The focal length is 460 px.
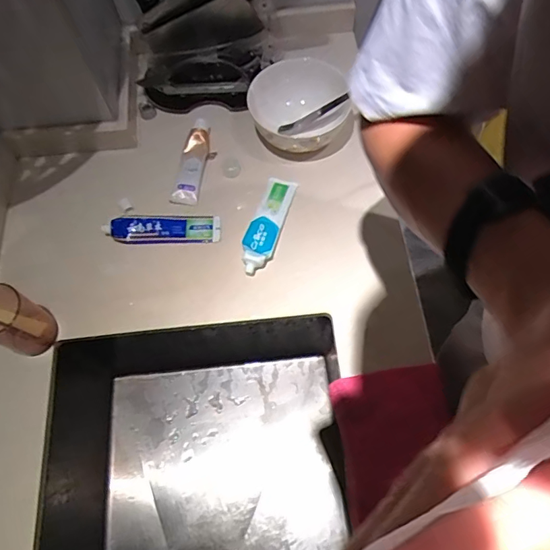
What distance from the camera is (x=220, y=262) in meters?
0.663

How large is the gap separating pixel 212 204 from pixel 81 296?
23.1cm

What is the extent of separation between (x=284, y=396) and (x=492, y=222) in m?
0.618

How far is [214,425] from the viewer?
0.787m

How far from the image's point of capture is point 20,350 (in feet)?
1.986

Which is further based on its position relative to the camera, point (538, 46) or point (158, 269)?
point (158, 269)

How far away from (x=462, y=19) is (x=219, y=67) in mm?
562

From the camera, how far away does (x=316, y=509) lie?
0.737 meters

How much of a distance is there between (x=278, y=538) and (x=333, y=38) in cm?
84.6

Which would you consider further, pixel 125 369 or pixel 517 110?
pixel 125 369

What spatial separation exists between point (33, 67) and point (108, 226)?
272 mm

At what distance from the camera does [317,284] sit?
25.19 inches

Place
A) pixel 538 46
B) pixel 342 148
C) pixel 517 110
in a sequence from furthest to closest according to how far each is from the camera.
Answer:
1. pixel 342 148
2. pixel 517 110
3. pixel 538 46

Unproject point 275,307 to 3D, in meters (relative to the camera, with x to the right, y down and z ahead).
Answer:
(0.000, 0.044, 0.628)

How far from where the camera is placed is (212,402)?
80.0 centimetres

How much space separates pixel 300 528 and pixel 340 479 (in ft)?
0.316

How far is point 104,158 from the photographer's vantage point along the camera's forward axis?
2.514ft

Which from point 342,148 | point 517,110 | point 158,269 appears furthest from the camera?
point 342,148

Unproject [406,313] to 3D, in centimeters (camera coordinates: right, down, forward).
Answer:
(17.9, 5.3, 63.4)

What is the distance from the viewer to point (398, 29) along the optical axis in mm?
292

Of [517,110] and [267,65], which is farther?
[267,65]

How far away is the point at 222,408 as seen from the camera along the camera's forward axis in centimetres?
79.7

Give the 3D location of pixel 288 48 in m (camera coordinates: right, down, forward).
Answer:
(0.023, -0.393, 0.807)
